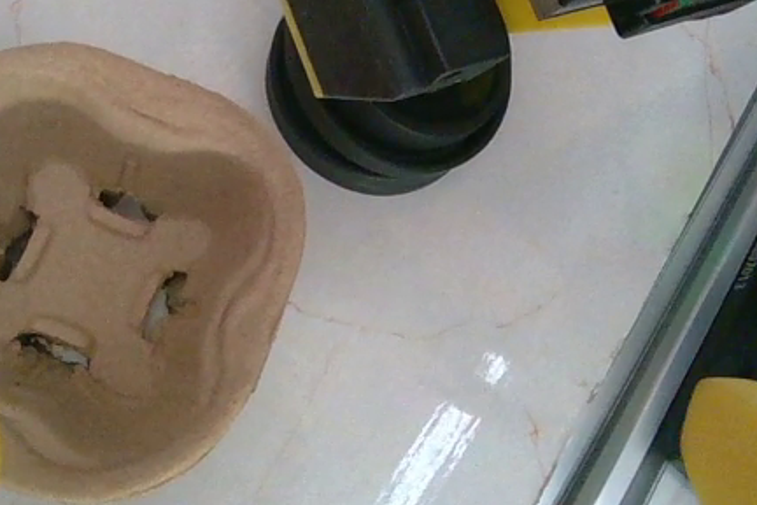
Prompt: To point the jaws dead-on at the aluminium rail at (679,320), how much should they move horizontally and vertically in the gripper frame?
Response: right: 143 mm, then down: 112 mm

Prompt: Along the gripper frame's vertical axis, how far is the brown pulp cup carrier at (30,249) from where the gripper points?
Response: down: 41 mm

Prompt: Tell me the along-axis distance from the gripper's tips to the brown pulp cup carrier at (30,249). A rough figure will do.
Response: 103 mm

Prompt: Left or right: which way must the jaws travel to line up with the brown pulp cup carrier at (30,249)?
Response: left

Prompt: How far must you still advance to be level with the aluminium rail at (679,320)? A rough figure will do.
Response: 160 mm

